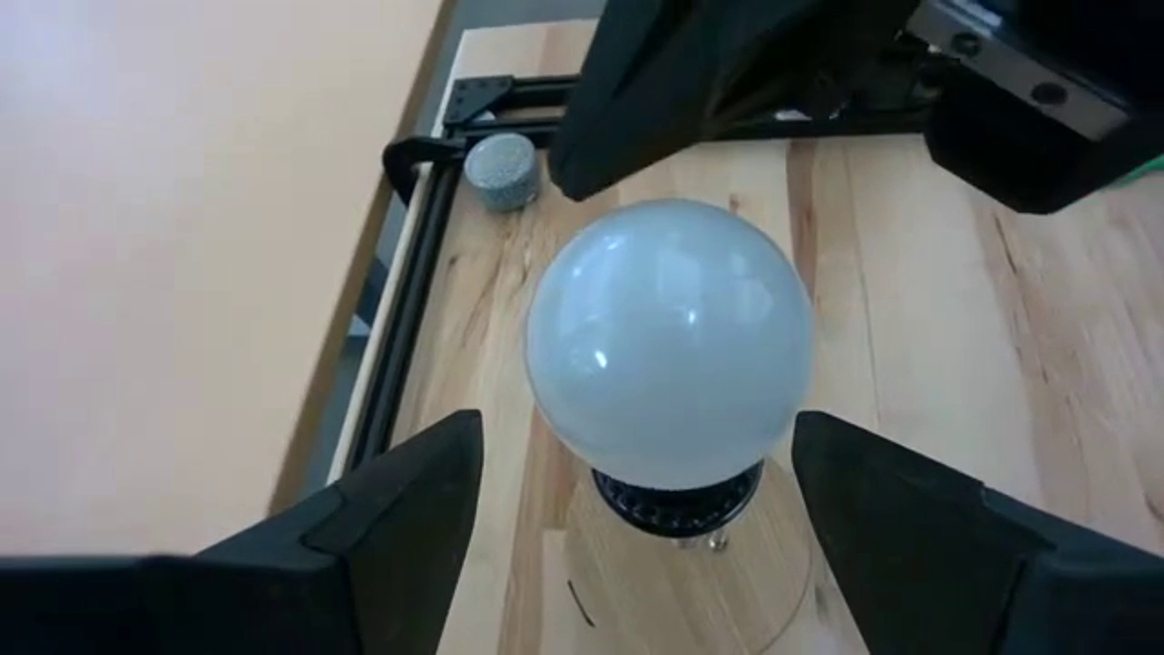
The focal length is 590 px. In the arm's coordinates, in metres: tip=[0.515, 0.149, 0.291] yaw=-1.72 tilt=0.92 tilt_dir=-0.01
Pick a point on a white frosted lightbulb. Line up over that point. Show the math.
White frosted lightbulb: pixel (672, 346)
Spot straight below the gripper: (641, 435)
Offset right in the picture ≈ 0.007 m
Offset up in the picture ≈ 0.012 m
Picture right, in the arm's axes = (cos(yaw), sin(yaw)) = (cos(-1.72), sin(-1.72)) = (-0.149, -0.989)
Picture up, in the arm's axes = (-sin(yaw), cos(yaw)) = (0.989, -0.149)
Move = offset right * picture right + offset up * picture up = 0.007 * (-0.149, -0.989) + 0.012 * (0.989, -0.149) = (0.011, -0.009) m
New position = tip + move = (0.515, 0.149) + (0.011, -0.009) = (0.526, 0.140) m
Distance to move = sqrt(0.011^2 + (-0.009)^2) = 0.014 m
Already lined up (within 0.02 m)? 0.014 < 0.02, so yes
